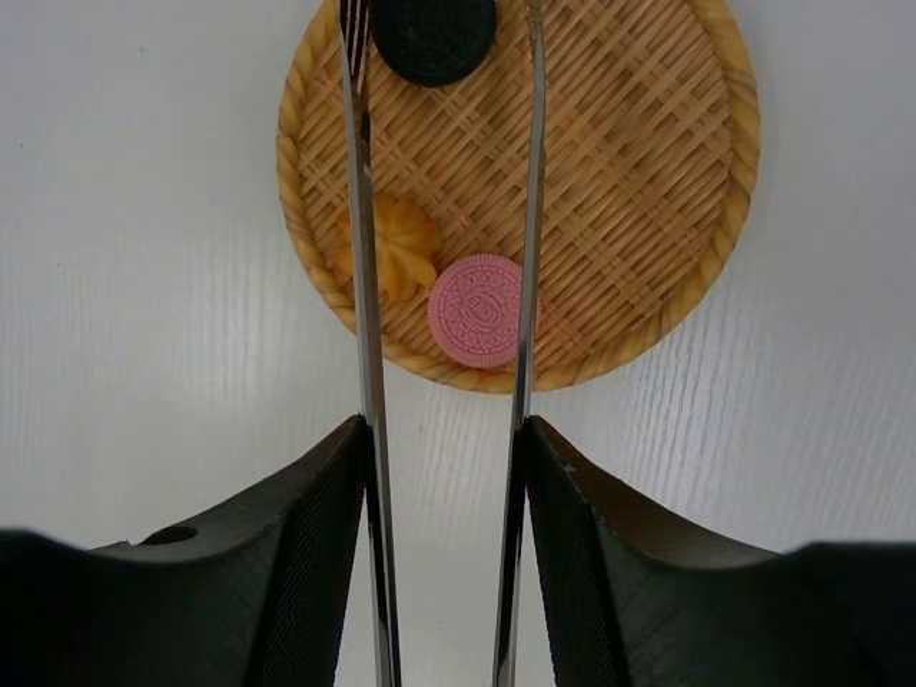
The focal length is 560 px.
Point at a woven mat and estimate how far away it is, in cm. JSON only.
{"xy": [643, 171], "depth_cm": 20.9}
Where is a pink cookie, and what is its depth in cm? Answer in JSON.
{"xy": [480, 308], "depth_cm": 21.8}
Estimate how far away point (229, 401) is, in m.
0.263
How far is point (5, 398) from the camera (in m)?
0.279
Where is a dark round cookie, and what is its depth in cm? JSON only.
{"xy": [435, 30], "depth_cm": 19.9}
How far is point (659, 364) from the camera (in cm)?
23.3
